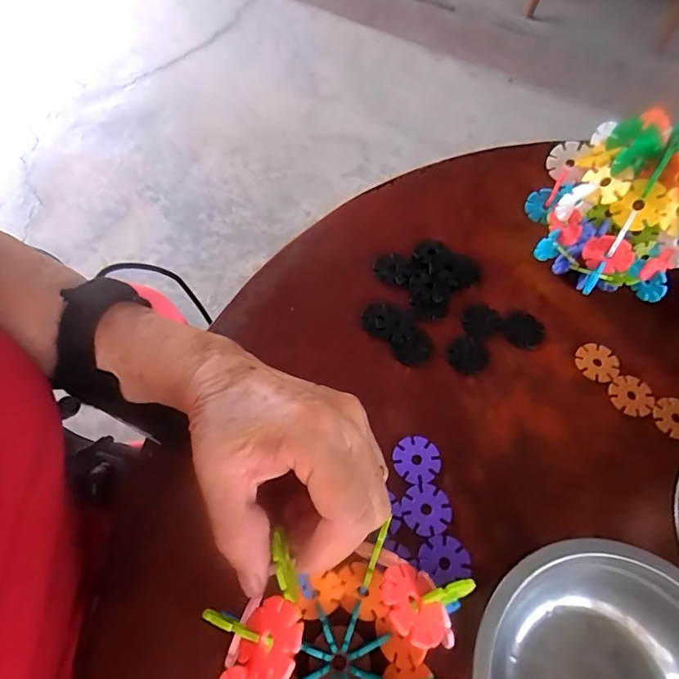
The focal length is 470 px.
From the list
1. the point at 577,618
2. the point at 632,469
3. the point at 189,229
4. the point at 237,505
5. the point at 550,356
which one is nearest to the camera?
the point at 237,505

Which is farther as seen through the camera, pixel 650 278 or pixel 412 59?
pixel 412 59

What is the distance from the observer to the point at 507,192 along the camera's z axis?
1.460 feet

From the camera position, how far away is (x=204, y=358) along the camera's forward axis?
0.241 m

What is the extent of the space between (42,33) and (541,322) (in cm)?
228.9

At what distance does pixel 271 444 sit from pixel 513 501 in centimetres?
19.0

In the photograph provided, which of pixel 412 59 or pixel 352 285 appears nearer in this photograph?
pixel 352 285

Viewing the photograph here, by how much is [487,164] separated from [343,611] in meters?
0.414

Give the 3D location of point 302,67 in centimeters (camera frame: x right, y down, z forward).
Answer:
(-10.6, -77.5, 134.6)

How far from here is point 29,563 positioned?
0.666ft

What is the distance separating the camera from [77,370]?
0.256 metres

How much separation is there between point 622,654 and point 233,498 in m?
0.239

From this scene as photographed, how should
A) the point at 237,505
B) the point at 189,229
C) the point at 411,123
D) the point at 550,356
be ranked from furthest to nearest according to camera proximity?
the point at 411,123 → the point at 189,229 → the point at 550,356 → the point at 237,505

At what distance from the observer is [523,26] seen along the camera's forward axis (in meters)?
1.492

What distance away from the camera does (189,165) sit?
3.859ft

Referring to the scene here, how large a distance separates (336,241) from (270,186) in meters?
0.838

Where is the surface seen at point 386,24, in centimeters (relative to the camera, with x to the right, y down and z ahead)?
(14.4, -96.4, 144.5)

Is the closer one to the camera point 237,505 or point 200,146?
point 237,505

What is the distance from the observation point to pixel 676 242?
314 millimetres

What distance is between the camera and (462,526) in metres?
0.299

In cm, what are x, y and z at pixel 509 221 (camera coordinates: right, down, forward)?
(15.3, -10.6, 42.6)

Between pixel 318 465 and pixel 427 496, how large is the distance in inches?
5.85

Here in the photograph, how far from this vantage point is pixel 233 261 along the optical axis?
3.498 feet
